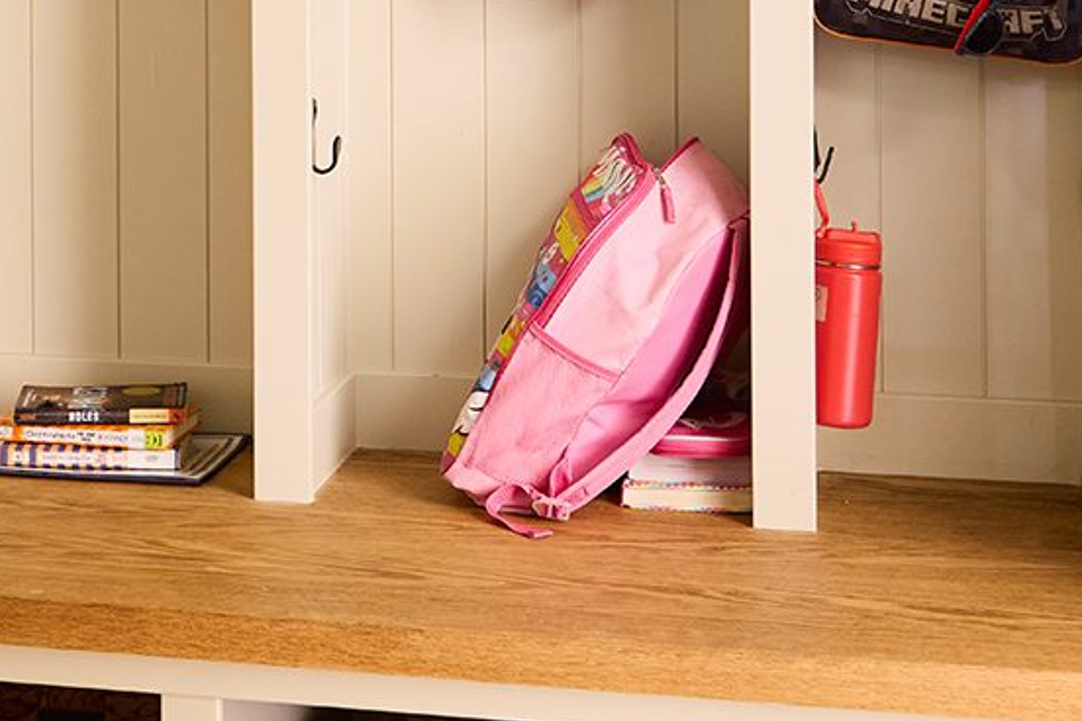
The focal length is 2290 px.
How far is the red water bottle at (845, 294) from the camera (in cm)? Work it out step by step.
Endpoints: (817, 187), (817, 424)
True size ≈ 27.7 cm
Size in pixels = 424 - 187 = 237 px
Distance from the camera = focal length * true size / size in pixels = 2290 * 27.7 / 237 = 267.6 cm
